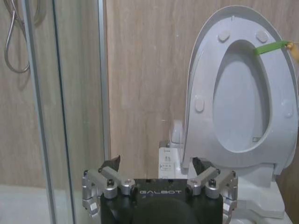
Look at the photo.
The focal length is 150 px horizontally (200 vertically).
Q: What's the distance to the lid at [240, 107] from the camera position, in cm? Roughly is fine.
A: Roughly 59 cm.
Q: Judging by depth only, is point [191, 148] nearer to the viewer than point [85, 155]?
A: Yes
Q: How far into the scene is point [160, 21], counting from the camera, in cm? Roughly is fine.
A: Approximately 83 cm.
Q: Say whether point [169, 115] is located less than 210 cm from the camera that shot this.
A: Yes
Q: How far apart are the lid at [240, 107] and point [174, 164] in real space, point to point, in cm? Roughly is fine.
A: roughly 31 cm
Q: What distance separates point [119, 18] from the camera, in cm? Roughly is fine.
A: That's 84 cm.
